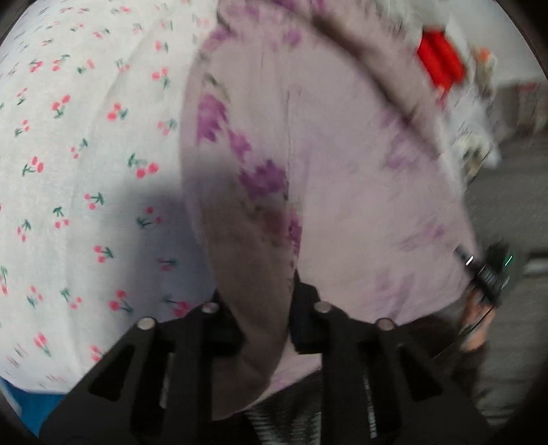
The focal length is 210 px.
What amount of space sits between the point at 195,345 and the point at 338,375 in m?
0.046

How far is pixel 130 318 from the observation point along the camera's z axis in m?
0.091

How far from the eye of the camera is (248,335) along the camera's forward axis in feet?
0.248

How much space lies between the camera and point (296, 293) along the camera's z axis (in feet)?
0.301

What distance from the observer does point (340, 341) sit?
0.059 m

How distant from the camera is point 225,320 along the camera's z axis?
0.076 m

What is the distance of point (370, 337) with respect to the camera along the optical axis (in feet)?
0.206

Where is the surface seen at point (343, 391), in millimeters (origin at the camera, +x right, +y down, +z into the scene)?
(21, 47, 40)

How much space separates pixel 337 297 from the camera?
148 millimetres

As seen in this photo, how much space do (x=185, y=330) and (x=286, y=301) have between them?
0.147ft

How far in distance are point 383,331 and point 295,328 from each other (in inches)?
1.35

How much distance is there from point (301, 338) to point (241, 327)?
2.4 centimetres

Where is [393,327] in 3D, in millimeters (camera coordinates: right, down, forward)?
(47, 41, 61)

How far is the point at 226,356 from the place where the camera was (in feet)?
0.226

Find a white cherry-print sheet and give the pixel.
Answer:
(75, 164)
